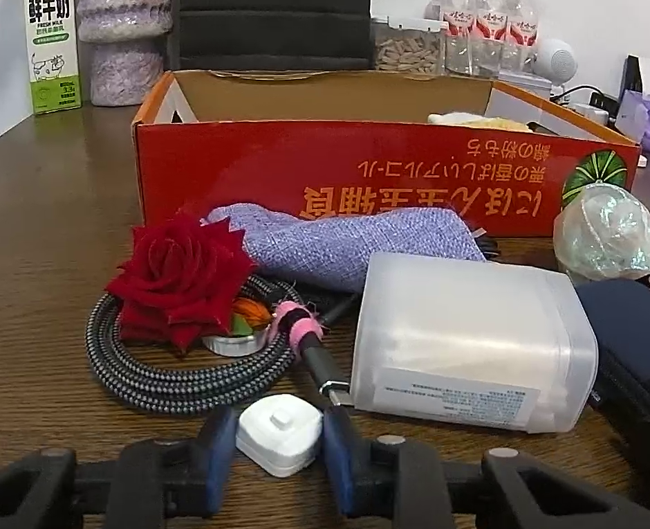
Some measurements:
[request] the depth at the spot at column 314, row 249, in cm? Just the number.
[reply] 22.0
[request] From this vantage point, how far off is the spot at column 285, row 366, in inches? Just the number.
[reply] 7.6
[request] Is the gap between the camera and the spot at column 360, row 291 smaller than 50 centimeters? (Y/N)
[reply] Y
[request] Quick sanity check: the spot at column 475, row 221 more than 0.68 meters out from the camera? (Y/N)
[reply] N
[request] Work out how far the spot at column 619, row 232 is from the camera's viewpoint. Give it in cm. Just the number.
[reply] 23.3
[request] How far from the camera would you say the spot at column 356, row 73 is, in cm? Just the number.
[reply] 47.2
